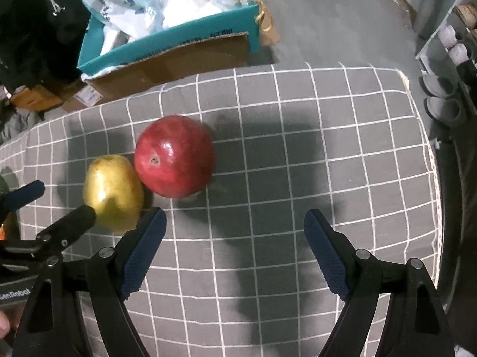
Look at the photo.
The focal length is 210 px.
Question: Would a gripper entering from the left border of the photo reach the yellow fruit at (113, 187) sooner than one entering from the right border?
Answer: yes

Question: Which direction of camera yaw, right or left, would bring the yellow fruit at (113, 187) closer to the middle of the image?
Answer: left

